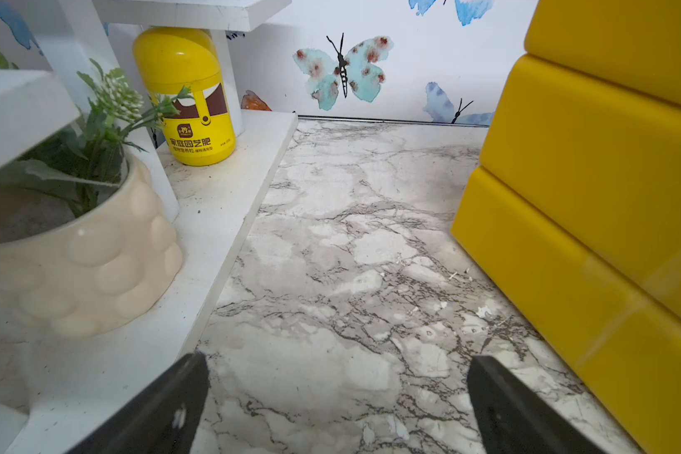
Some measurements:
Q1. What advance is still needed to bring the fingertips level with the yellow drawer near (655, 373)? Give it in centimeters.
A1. roughly 3.2 centimeters

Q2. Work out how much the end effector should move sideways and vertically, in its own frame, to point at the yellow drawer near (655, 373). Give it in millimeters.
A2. 169 millimeters to the right, 51 millimeters down

